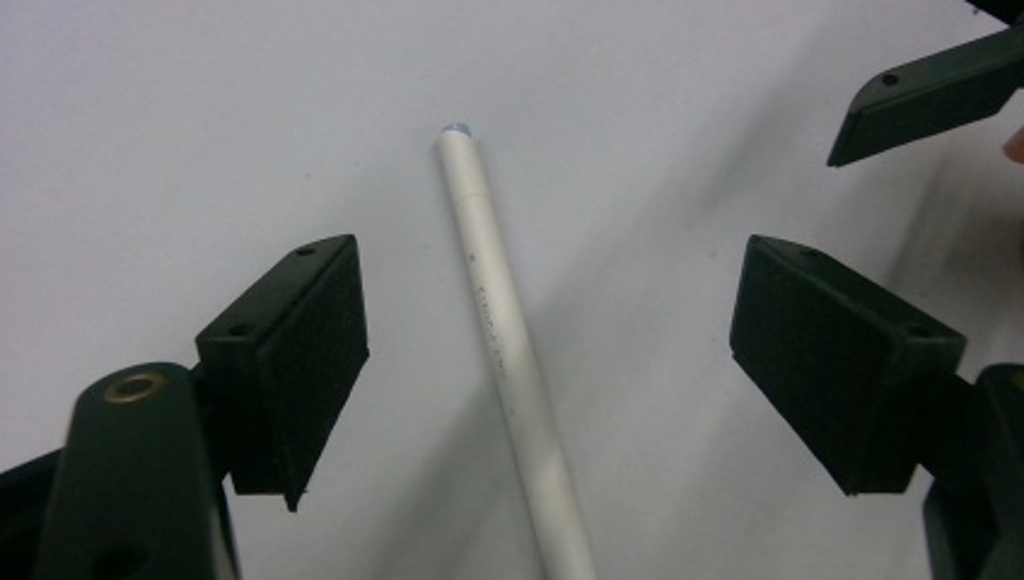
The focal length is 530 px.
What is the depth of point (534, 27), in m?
0.21
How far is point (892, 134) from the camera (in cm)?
13.1
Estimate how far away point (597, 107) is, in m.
0.20
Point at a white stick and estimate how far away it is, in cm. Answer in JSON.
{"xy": [559, 530], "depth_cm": 13.9}
